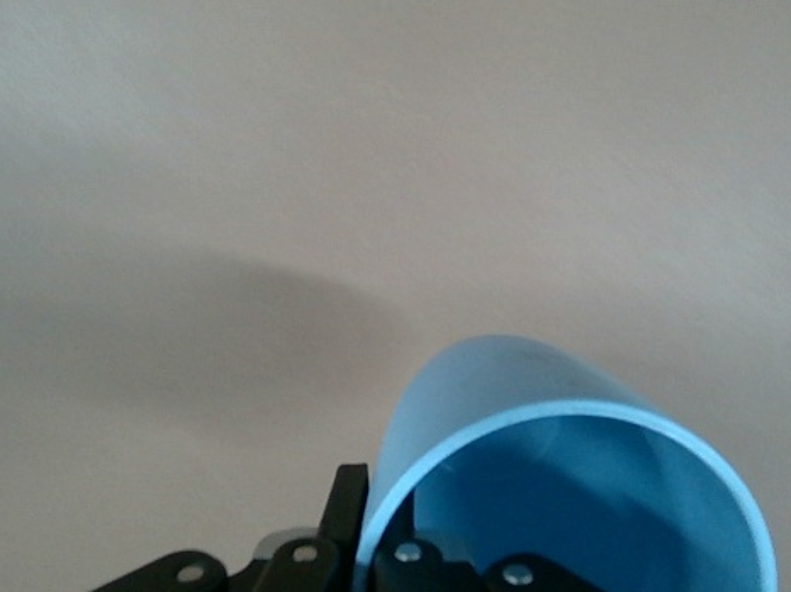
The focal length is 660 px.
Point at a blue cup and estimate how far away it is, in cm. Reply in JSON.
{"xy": [520, 452], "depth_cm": 23.2}
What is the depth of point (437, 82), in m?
0.29
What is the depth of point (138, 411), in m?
0.30
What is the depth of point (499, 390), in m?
0.14
